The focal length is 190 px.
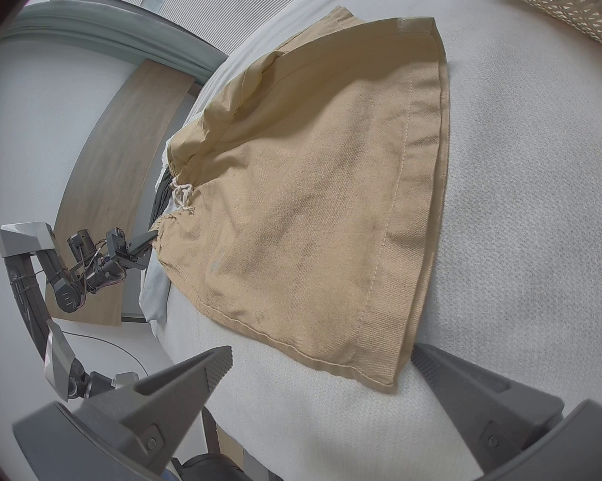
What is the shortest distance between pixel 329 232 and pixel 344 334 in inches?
2.37

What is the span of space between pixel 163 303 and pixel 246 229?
35.8 cm

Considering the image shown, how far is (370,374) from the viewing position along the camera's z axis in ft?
0.257

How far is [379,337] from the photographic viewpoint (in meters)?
0.079

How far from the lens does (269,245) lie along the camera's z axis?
149 millimetres

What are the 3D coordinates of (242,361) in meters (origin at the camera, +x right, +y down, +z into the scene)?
(-0.056, 0.109, 0.155)

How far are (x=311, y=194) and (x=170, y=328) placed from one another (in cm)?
41.6

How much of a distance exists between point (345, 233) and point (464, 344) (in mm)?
83

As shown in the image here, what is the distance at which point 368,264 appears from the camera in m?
0.097

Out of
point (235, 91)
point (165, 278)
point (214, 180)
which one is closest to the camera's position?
point (235, 91)

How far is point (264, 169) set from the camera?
19.0 centimetres

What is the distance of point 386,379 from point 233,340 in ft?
0.489

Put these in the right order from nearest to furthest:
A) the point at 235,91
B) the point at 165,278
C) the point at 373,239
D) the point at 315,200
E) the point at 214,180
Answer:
the point at 373,239 < the point at 315,200 < the point at 235,91 < the point at 214,180 < the point at 165,278

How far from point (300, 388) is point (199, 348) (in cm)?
18.7

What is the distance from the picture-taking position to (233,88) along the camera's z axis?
0.553ft

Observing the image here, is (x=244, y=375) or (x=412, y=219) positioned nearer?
(x=412, y=219)

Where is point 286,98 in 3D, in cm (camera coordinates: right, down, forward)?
(-1.6, -13.3, 15.9)

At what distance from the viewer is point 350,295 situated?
0.099 metres

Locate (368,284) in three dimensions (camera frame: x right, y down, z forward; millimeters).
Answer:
(34, 23, 94)

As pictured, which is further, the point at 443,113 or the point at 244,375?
the point at 244,375

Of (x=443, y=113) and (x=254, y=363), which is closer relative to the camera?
(x=443, y=113)

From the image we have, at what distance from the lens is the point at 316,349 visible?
10.5cm

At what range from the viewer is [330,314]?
105 millimetres
